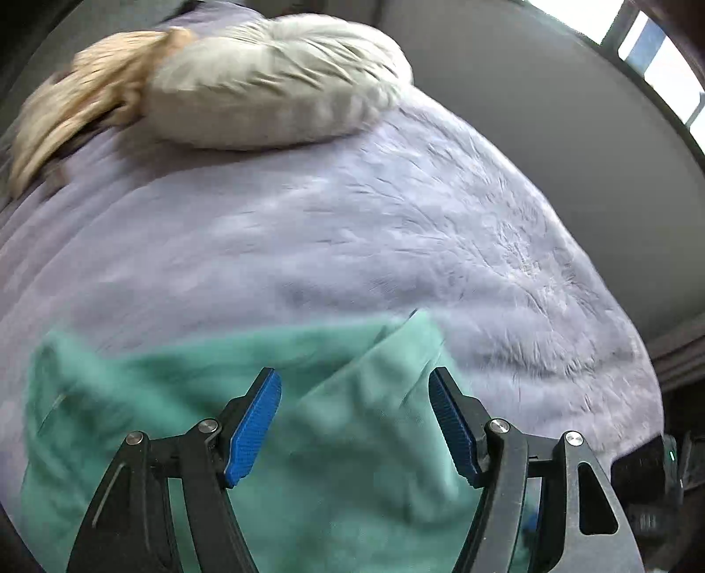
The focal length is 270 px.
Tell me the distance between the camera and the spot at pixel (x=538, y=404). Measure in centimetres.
17.5
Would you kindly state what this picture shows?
The picture shows a two-fingered gripper above a green cloth item on what appears to be a bed, with a round cushion and a beige cloth beyond it.
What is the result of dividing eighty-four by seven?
Eighty-four divided by seven equals twelve.
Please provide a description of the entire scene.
A green piece of fabric lies on a soft, greyish-purple covered surface, with the two dark gripper fingers and their blue pads positioned over it. A round, pale cushion and a crumpled beige cloth rest towards the far side. A grey wall and a bright window are visible in the upper right.
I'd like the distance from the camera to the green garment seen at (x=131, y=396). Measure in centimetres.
11.8
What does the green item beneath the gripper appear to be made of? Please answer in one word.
Fabric
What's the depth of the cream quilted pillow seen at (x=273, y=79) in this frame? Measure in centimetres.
18.3
